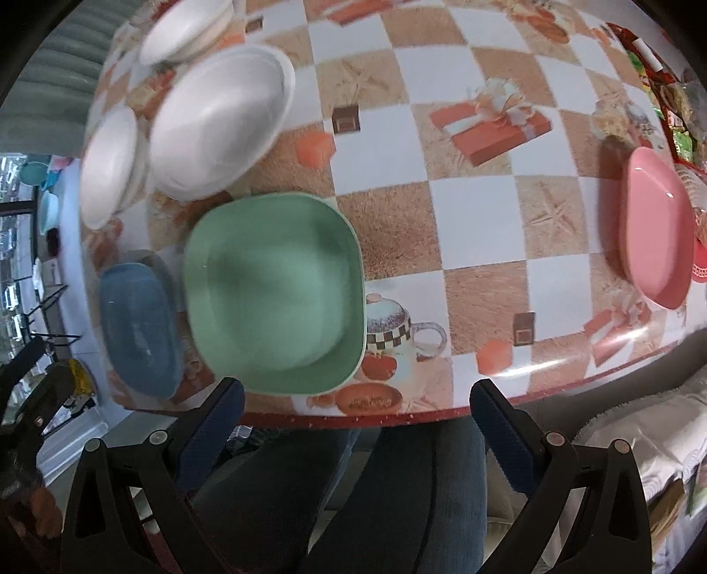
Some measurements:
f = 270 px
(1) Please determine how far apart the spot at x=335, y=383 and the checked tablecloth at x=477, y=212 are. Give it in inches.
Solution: My estimate is 6.2 in.
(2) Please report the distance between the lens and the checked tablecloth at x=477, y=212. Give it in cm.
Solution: That's 16.5 cm.
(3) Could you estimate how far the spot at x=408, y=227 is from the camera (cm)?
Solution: 17.7 cm or so.
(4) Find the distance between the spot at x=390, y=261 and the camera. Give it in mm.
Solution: The spot at x=390, y=261 sits about 184 mm away.
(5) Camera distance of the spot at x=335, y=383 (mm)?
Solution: Roughly 185 mm.
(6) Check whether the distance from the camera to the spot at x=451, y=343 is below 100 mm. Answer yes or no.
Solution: no
